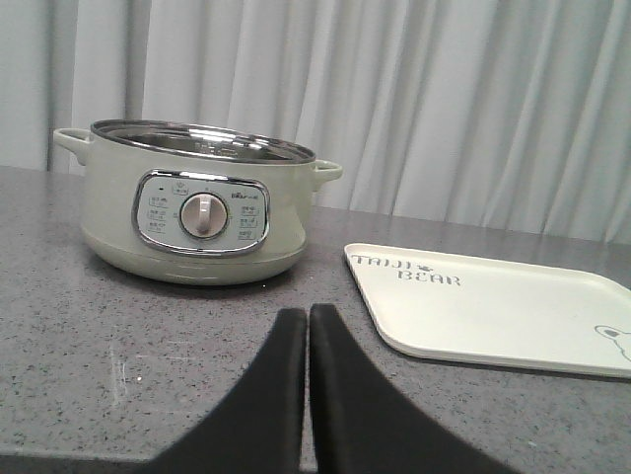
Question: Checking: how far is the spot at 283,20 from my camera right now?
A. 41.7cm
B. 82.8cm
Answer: B. 82.8cm

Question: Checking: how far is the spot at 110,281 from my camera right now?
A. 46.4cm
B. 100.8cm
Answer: A. 46.4cm

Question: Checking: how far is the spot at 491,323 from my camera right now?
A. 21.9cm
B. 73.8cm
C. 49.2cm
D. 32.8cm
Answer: C. 49.2cm

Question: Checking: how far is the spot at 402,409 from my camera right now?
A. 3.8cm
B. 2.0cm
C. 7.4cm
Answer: C. 7.4cm

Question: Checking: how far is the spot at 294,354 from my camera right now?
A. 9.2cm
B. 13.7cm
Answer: A. 9.2cm

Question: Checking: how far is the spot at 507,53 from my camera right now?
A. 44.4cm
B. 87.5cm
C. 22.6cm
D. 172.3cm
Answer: B. 87.5cm

